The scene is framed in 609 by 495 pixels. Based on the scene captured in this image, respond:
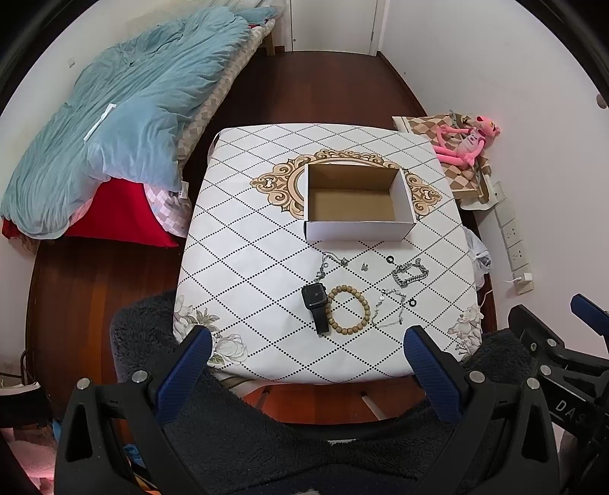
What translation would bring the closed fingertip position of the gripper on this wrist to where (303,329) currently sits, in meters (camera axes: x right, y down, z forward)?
(-0.005, 0.076, 0.224)

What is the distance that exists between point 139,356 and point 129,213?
0.475 m

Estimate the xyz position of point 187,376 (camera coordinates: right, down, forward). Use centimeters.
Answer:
(-4.9, 4.9, 7.9)

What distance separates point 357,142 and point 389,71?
1845 millimetres

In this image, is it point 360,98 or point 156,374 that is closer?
point 156,374

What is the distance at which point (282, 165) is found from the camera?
0.475m

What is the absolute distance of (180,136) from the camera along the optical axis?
1.606ft

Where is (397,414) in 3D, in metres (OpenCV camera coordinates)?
(0.328, 0.557, 0.656)

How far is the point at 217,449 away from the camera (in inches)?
8.51

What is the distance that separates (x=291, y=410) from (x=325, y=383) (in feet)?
1.524

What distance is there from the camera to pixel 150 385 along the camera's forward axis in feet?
0.197

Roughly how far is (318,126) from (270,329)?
486mm

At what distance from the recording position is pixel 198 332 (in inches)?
3.89

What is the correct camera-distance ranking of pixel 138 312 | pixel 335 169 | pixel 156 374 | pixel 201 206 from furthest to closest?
pixel 201 206, pixel 335 169, pixel 138 312, pixel 156 374

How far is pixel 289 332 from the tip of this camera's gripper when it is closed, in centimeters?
23.8

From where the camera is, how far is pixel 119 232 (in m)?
0.620

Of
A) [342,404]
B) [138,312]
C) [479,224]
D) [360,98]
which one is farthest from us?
[360,98]

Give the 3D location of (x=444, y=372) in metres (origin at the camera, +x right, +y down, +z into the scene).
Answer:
(0.053, 0.044, 0.071)

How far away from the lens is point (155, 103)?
0.384 meters

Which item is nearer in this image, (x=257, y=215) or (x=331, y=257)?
(x=331, y=257)

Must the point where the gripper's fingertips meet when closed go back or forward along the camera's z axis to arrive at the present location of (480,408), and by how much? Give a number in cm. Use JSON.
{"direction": "back", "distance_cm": 8.4}

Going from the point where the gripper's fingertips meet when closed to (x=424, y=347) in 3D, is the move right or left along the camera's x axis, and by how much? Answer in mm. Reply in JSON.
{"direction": "right", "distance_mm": 53}

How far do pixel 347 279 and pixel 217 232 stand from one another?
0.251 metres

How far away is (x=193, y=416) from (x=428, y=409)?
13.62 inches

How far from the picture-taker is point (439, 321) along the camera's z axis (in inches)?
13.98

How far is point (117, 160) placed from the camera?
0.357 metres

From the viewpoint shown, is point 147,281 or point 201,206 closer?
point 201,206
